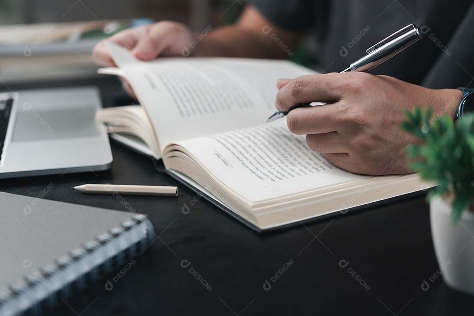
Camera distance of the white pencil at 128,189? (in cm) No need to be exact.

Depth: 47 cm.

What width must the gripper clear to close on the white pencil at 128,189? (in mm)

My estimate is 6 mm.

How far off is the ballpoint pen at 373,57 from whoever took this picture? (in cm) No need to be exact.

Maybe 49 cm.

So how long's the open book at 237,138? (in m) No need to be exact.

around 0.27 m

